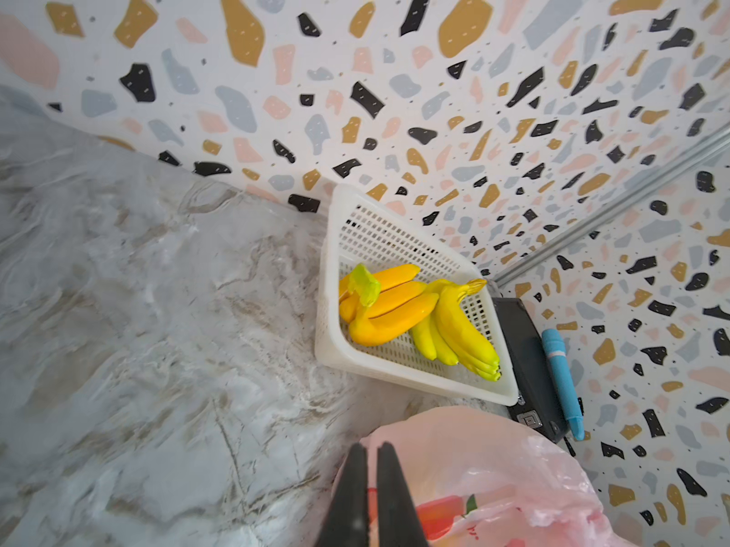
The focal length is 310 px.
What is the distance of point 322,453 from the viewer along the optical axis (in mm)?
341

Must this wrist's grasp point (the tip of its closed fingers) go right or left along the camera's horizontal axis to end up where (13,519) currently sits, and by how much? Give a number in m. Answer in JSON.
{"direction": "left", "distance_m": 0.232}

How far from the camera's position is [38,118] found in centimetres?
34.0

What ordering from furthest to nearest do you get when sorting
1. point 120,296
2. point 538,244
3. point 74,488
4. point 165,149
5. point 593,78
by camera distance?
point 538,244
point 593,78
point 165,149
point 120,296
point 74,488

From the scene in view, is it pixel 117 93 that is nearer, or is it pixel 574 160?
pixel 117 93

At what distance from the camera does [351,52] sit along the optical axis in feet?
1.208

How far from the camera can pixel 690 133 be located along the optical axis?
59.8 cm

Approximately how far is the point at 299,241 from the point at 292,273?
6.3 cm

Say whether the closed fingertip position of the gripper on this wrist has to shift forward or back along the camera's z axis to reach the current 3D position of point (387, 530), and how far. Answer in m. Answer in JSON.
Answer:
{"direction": "back", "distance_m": 0.031}

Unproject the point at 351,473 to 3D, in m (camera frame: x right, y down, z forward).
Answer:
(-0.004, 0.050, 0.080)

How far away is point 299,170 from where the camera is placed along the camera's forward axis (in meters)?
0.484

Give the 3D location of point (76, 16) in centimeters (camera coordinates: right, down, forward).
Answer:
(-26.3, -22.0, 29.8)

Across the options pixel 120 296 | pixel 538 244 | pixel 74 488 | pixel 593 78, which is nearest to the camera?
pixel 74 488

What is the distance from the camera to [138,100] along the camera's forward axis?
0.362 m

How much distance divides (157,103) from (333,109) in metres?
0.205

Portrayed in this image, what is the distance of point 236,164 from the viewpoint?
45.3 centimetres

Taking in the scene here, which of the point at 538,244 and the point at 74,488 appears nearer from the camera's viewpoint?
the point at 74,488

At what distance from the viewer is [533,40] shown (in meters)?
0.399

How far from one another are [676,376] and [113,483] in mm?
936

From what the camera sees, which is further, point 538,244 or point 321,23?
point 538,244

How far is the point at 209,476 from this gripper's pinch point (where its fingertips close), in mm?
254

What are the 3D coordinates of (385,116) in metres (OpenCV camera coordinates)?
(0.030, -0.208, 0.444)

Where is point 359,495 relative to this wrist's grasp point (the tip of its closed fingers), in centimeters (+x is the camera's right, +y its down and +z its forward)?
(-0.4, -0.3, -2.0)

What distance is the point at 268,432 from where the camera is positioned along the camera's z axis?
0.319 m

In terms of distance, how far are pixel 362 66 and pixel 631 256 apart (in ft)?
2.430

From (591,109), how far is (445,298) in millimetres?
378

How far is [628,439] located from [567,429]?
206 millimetres
